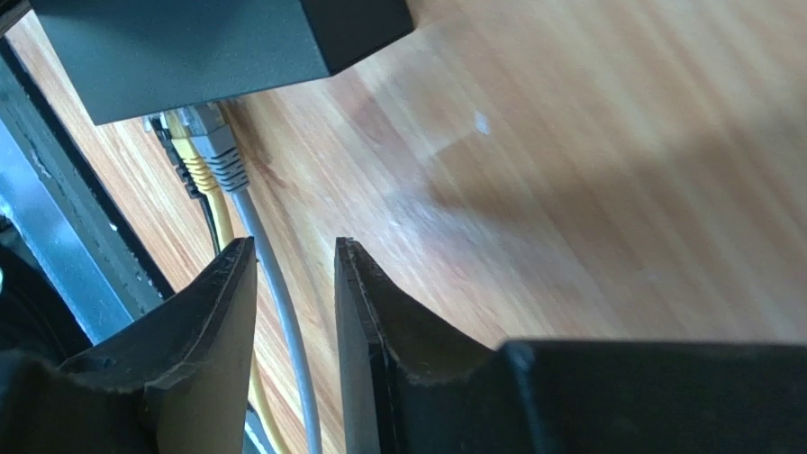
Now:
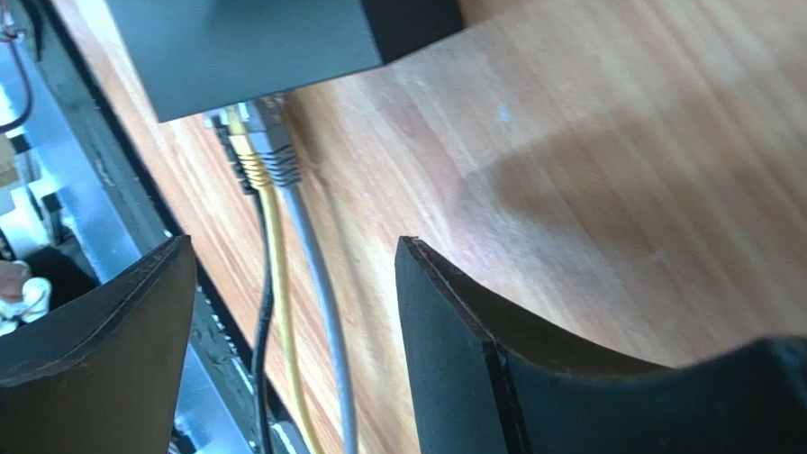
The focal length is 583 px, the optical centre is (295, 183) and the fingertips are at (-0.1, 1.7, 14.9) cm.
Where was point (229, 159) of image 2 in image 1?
[173, 162]
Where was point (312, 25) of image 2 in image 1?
[252, 33]
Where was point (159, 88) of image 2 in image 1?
[93, 92]
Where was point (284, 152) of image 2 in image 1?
[229, 156]
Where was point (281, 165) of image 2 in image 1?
[227, 169]
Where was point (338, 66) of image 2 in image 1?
[282, 75]
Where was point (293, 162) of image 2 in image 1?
[239, 165]
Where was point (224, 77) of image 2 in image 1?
[161, 82]
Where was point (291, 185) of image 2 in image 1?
[239, 189]
